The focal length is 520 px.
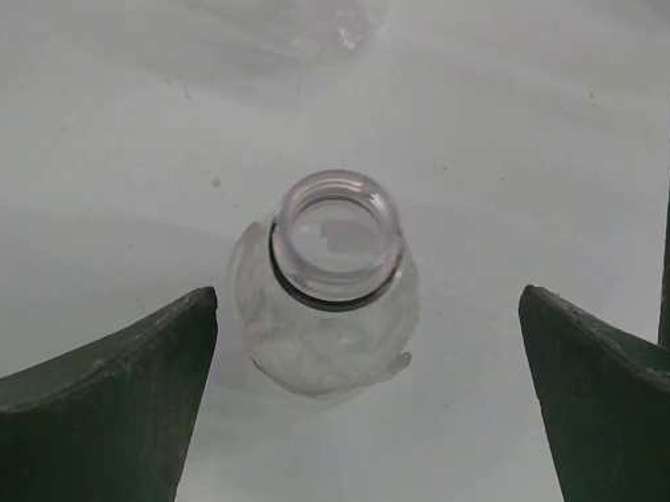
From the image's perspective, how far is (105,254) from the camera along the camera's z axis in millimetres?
263

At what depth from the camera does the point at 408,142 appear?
29.3 centimetres

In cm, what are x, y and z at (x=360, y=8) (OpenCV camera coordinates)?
(1.6, -14.8, 31.2)

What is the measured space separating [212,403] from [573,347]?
0.585 feet

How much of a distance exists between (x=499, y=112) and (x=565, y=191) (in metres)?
0.062

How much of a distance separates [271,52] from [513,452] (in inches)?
10.04

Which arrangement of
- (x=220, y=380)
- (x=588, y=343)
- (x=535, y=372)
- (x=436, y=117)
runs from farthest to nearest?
(x=436, y=117) > (x=220, y=380) > (x=535, y=372) > (x=588, y=343)

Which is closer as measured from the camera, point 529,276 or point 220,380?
point 220,380

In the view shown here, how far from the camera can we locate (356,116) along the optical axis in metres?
0.297

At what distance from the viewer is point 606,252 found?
0.277 metres

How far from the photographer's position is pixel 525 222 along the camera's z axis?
280mm

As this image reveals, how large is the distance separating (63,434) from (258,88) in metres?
0.251

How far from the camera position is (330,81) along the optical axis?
304mm

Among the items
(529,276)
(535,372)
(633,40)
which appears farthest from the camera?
(633,40)

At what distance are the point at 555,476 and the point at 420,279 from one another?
112 millimetres

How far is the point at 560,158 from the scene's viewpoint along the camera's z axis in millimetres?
296

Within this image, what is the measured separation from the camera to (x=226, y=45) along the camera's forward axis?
0.309m

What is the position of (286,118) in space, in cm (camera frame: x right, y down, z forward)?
(-2.7, -7.5, 29.4)

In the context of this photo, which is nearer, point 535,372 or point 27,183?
point 535,372

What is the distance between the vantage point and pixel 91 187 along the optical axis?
0.274m

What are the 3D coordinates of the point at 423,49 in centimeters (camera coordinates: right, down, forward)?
(5.5, -12.5, 31.6)

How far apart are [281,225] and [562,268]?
208mm

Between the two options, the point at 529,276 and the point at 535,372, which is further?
the point at 529,276
